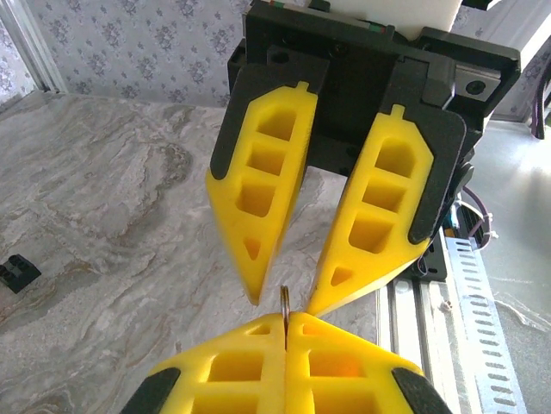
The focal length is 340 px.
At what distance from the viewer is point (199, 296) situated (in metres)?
0.38

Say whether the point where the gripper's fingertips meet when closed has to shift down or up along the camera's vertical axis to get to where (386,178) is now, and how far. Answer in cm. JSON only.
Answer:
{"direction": "up", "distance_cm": 4.3}

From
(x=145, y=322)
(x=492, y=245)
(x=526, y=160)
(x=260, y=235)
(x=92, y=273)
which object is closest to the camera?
(x=260, y=235)

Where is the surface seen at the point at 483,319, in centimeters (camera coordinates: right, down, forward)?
(22.0, 12.1, 36.1)

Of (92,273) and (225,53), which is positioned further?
(225,53)

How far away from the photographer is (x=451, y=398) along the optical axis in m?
0.31

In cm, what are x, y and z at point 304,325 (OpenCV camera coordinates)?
(0.6, 2.9, 8.2)

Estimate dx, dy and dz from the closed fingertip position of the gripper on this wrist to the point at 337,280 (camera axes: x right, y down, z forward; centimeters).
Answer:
(1.5, -1.4, 0.4)

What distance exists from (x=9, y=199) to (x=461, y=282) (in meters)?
0.62

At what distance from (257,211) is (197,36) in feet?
2.17

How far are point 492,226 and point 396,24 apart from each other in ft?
1.38

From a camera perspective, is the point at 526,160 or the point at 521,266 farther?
the point at 526,160

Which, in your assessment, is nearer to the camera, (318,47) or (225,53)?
(318,47)

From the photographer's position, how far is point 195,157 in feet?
1.82

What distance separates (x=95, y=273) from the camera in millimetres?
397

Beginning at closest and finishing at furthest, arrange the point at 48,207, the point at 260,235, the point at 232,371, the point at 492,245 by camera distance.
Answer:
the point at 232,371 → the point at 260,235 → the point at 492,245 → the point at 48,207

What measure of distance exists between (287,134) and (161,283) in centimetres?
32.9

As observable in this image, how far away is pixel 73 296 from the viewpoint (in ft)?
1.23

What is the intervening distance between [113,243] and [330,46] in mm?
403

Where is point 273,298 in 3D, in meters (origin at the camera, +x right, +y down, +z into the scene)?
(-0.007, 0.101, 0.376)

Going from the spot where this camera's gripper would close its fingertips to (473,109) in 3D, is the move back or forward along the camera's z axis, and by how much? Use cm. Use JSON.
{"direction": "forward", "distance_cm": 3.3}

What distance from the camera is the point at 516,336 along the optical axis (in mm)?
347

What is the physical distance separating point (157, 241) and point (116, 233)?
0.06 metres

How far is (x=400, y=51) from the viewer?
4.26 inches

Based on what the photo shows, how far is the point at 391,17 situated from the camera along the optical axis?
4.86 inches

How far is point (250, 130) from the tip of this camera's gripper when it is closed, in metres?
0.06

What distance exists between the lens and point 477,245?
433 mm
